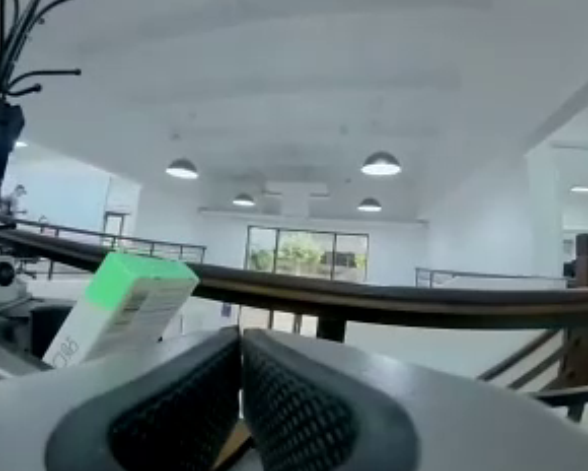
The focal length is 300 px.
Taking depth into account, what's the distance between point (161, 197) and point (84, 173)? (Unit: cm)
191 cm

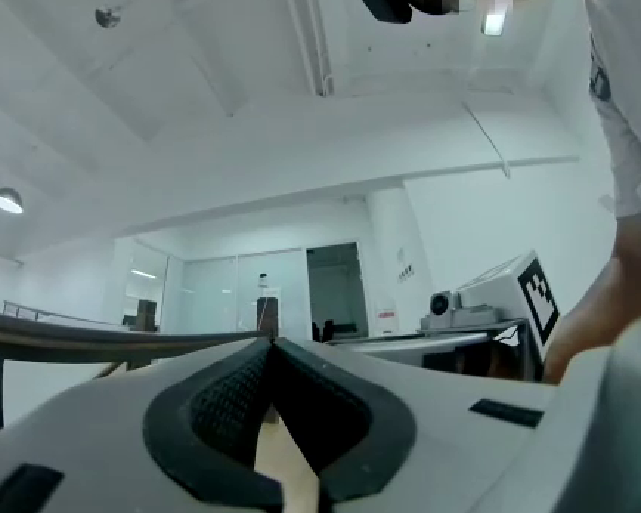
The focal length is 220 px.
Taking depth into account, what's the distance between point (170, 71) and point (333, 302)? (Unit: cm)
537 cm

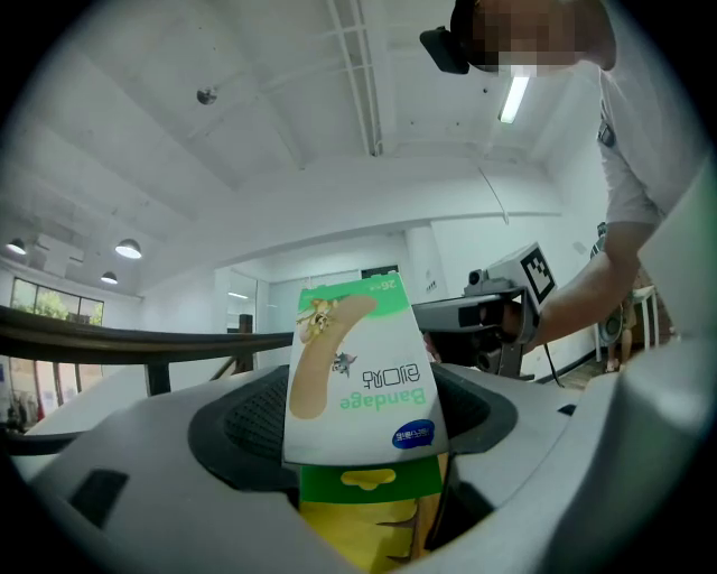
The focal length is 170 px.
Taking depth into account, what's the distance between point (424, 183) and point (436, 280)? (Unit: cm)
148 cm

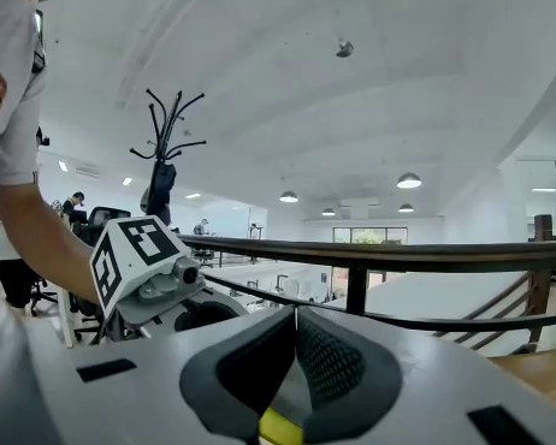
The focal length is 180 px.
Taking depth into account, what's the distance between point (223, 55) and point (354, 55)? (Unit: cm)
217 cm

